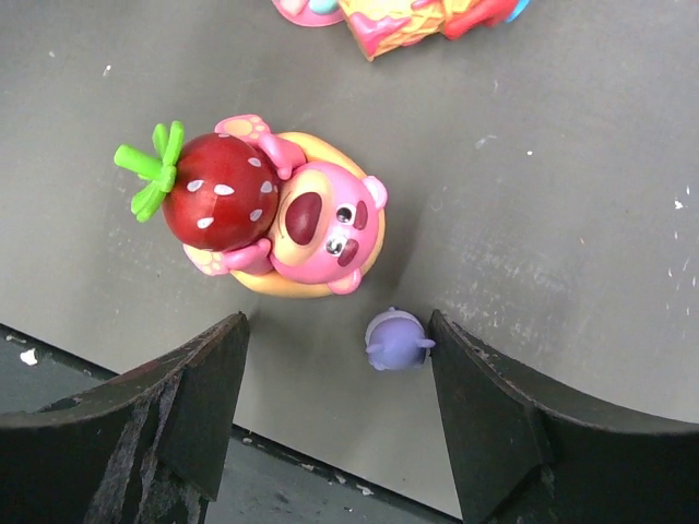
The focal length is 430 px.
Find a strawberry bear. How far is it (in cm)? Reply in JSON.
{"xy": [289, 218], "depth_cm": 11.5}
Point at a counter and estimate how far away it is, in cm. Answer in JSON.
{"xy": [546, 164], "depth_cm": 15.1}
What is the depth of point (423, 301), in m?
0.153
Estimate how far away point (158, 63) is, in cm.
15.5
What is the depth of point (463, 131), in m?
0.151
